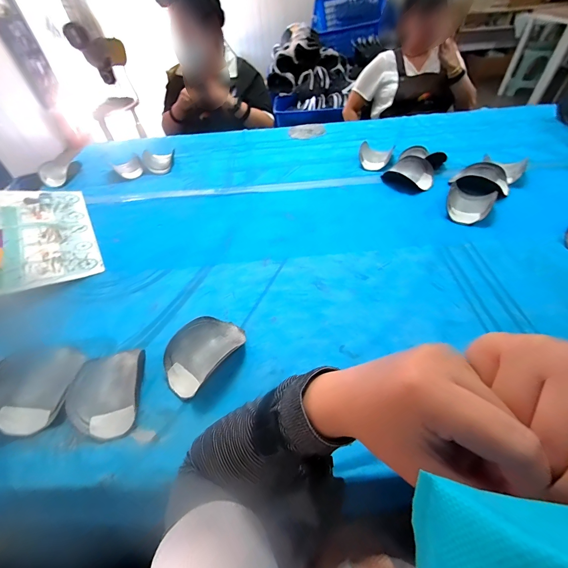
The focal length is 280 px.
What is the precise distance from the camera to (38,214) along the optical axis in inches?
29.06

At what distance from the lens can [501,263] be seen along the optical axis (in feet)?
1.910

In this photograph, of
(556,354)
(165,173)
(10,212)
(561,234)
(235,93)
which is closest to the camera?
(556,354)

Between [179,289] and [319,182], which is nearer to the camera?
[179,289]

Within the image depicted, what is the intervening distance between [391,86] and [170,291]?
1.476 metres

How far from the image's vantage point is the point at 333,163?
0.921 metres

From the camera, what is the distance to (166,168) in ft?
3.128

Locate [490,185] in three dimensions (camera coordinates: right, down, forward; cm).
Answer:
(53.6, -25.5, 71.4)

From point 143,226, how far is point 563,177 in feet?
3.857

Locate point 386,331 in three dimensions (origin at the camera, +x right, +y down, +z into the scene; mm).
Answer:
(182, 84, 488)

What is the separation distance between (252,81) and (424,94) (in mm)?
822

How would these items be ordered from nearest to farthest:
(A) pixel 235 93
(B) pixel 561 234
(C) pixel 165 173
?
(B) pixel 561 234, (C) pixel 165 173, (A) pixel 235 93

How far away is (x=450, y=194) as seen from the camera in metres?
0.697

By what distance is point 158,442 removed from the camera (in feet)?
1.284

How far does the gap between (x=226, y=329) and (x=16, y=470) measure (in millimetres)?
344

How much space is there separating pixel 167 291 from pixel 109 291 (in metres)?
0.128

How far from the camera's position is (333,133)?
107.3 centimetres

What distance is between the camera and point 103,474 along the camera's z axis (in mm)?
371

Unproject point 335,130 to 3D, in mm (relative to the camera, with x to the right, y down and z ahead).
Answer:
(203, -604, 1088)

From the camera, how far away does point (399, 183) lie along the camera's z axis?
0.777 m

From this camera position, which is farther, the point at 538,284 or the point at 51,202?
the point at 51,202

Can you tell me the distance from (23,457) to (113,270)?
36.8 centimetres
